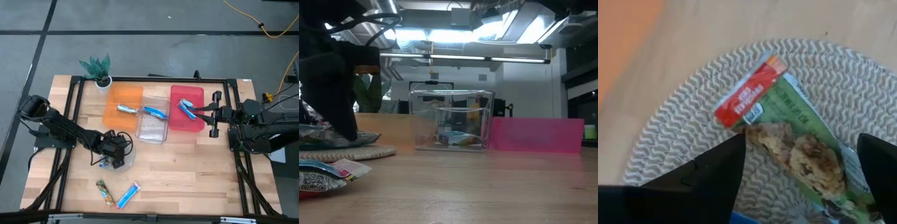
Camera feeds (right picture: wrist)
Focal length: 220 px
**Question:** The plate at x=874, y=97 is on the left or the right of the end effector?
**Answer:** right

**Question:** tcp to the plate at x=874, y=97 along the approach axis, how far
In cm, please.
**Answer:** 3.0

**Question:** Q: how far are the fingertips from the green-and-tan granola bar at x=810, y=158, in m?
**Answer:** 0.011

